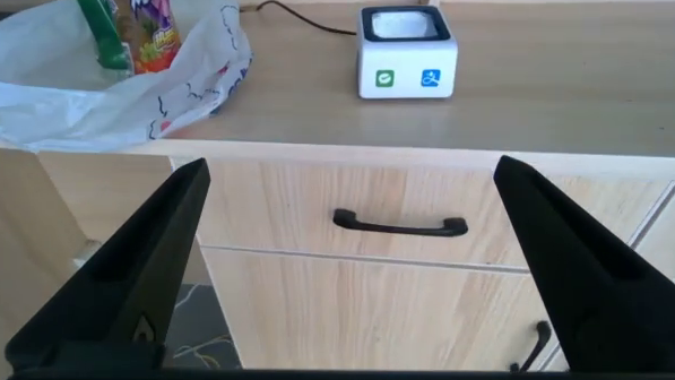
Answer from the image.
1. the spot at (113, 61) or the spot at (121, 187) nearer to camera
the spot at (113, 61)
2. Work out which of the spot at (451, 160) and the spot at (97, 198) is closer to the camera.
That would be the spot at (451, 160).
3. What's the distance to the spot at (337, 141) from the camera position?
I'd estimate 0.242 metres.
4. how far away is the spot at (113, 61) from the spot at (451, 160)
That's roughly 0.303 metres.
